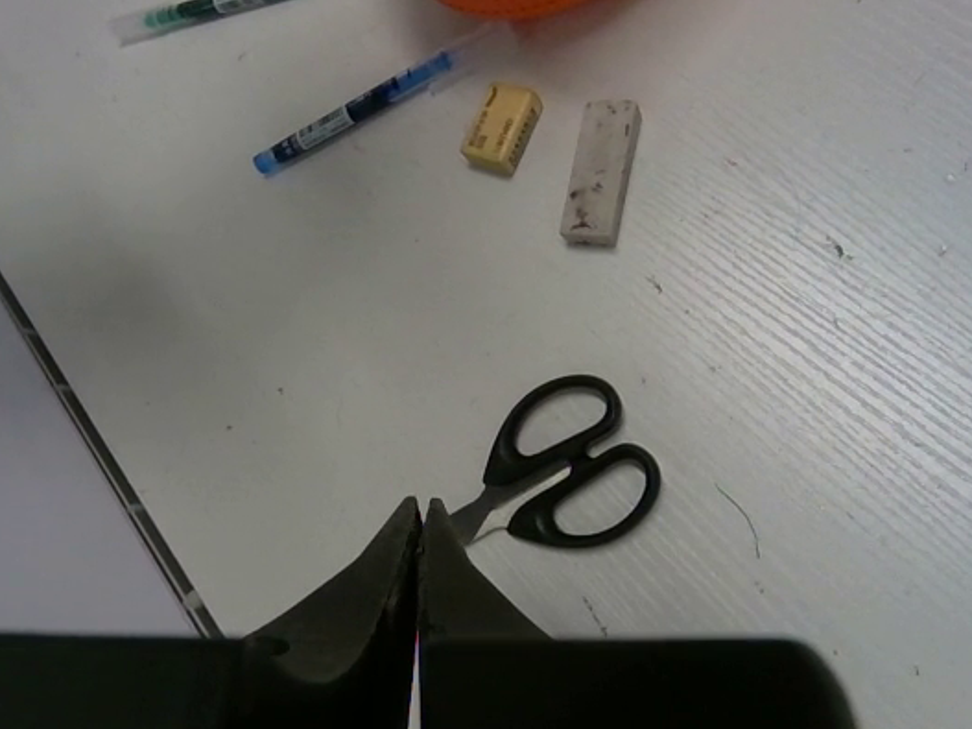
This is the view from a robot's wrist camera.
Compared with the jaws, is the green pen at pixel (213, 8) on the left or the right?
It's left for the green pen at pixel (213, 8).

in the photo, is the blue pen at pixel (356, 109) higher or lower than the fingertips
The blue pen at pixel (356, 109) is higher in the photo.

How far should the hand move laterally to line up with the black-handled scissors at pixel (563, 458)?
4.8 centimeters to the right.

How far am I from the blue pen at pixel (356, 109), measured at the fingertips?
My estimate: 25.4 centimeters.

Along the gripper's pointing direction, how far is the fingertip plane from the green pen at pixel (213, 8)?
The green pen at pixel (213, 8) is 34.4 centimeters ahead.

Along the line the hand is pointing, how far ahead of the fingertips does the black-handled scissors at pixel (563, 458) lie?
8.5 centimeters.

